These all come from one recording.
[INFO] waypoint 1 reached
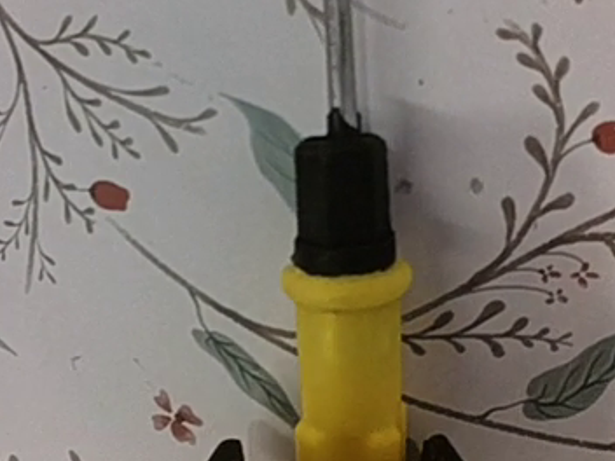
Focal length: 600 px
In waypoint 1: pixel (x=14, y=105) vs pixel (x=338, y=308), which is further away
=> pixel (x=14, y=105)
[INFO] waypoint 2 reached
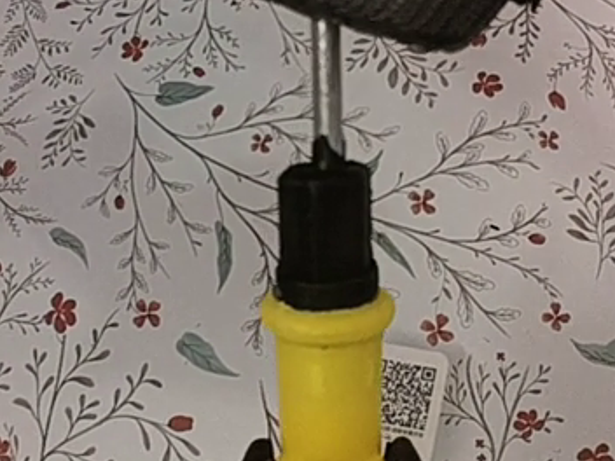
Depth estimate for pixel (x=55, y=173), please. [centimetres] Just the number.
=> 31
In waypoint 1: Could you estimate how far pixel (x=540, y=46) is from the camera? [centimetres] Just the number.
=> 8
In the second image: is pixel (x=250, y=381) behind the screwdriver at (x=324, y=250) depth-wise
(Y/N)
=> Y
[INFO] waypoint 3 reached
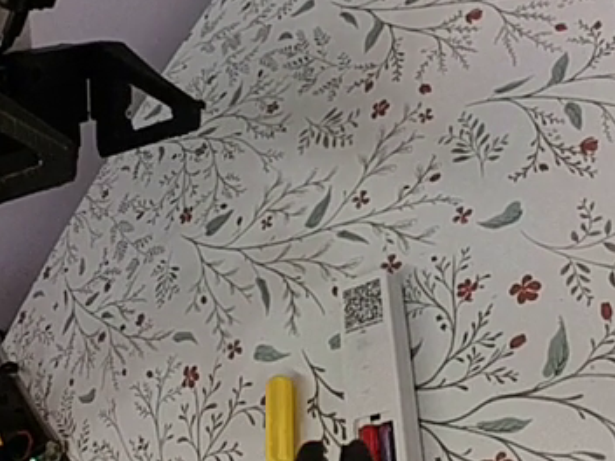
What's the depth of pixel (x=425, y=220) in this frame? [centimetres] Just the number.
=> 37
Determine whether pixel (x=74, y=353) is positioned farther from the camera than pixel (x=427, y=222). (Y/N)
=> Y
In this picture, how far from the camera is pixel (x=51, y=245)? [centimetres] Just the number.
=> 74
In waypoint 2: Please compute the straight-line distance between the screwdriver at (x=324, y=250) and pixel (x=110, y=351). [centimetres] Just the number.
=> 22
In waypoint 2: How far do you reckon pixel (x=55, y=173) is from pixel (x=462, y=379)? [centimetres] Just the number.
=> 23
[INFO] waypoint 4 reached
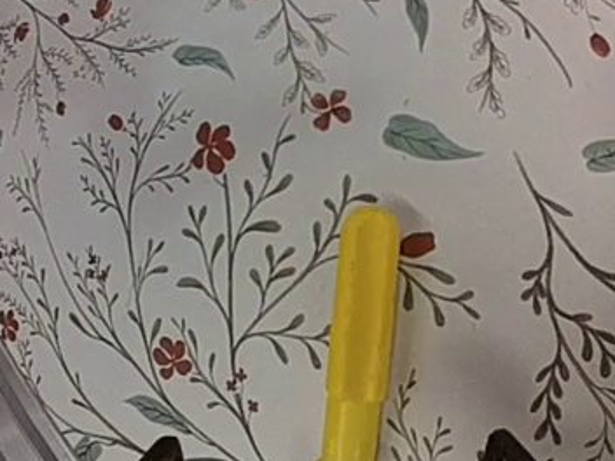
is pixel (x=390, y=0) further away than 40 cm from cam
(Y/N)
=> N
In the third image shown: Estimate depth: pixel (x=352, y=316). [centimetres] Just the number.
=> 35
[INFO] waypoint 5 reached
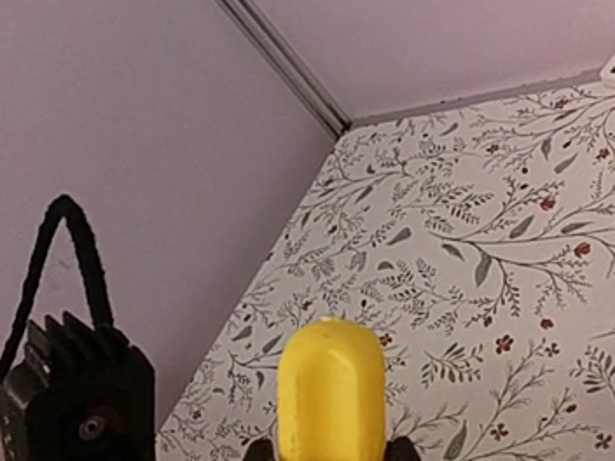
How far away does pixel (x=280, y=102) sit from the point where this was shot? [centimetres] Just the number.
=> 89
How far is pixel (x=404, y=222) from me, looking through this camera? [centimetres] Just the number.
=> 66
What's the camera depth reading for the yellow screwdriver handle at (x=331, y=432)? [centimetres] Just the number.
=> 9
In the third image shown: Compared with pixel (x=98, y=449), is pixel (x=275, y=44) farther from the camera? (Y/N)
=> Y
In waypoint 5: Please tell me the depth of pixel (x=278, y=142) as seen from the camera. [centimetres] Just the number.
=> 89
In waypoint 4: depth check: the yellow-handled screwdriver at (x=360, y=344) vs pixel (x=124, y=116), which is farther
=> pixel (x=124, y=116)
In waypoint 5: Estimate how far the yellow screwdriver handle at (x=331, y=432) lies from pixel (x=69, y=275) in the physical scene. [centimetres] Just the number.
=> 67
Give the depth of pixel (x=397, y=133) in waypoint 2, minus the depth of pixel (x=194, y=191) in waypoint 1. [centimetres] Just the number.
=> 20
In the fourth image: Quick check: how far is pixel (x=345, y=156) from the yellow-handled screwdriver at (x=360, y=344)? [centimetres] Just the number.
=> 6
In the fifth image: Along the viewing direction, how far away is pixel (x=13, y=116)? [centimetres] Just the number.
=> 63
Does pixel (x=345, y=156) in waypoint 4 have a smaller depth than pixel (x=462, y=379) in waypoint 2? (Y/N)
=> Y
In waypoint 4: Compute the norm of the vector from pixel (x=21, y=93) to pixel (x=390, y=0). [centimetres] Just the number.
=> 18
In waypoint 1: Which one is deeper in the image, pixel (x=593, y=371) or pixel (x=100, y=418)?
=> pixel (x=100, y=418)
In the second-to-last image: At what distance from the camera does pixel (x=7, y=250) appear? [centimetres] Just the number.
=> 25
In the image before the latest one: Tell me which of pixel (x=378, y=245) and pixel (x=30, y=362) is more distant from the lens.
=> pixel (x=30, y=362)
